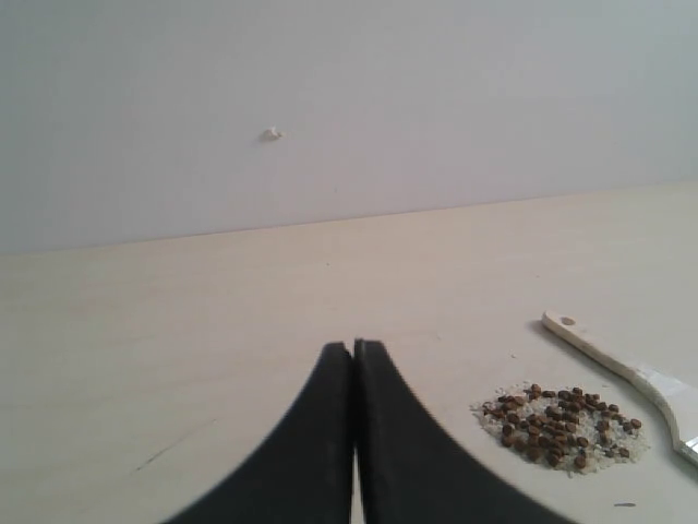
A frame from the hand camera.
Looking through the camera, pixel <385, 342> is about 48.4 cm away.
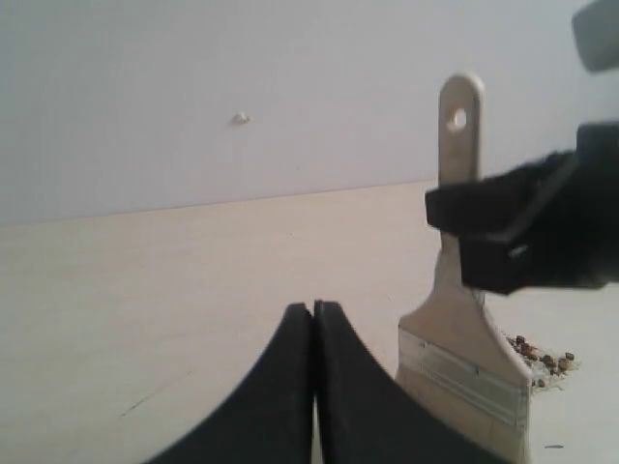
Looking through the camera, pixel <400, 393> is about 7.7 cm away.
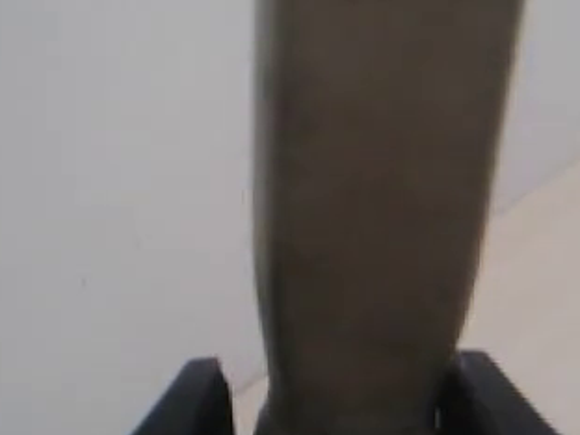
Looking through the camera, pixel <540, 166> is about 69.9 cm away.
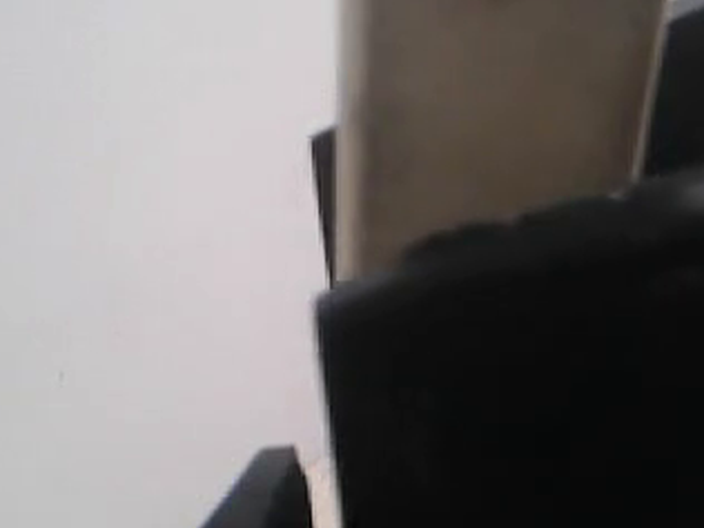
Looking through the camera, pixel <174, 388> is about 53.5 cm away.
